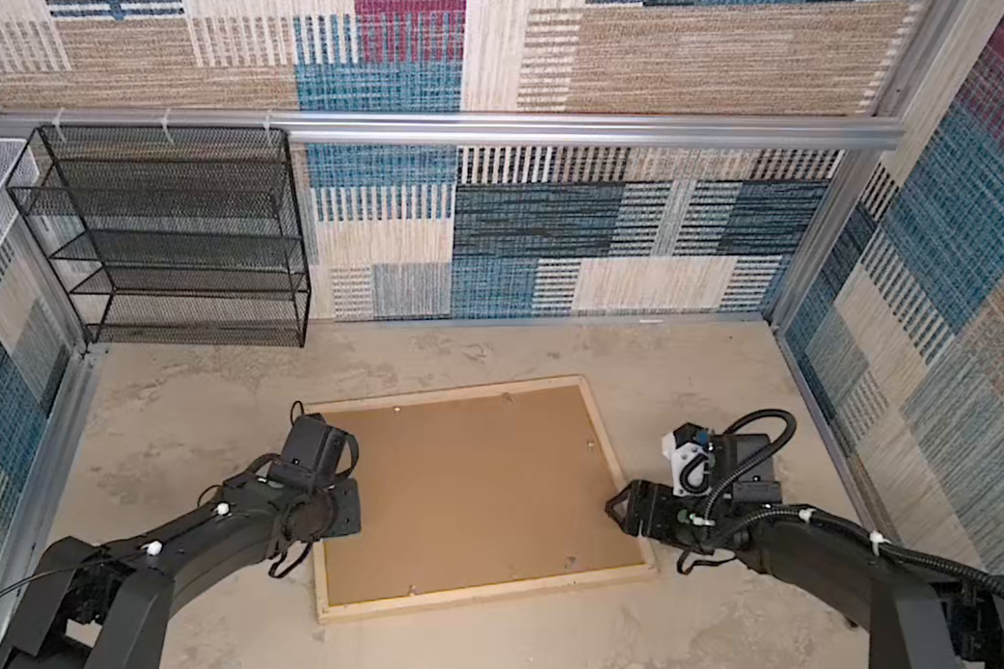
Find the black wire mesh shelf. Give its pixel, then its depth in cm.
(153, 234), 112.4 cm
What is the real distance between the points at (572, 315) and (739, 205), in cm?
30.9
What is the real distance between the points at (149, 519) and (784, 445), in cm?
79.3
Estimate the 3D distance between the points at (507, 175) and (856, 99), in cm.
47.0
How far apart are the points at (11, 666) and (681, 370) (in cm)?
101.2
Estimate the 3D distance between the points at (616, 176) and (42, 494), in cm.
96.0
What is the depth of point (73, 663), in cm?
48.0
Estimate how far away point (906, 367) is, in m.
0.970
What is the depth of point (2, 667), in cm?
47.8
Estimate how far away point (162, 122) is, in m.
0.926
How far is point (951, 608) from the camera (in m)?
0.501
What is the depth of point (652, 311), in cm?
127.2
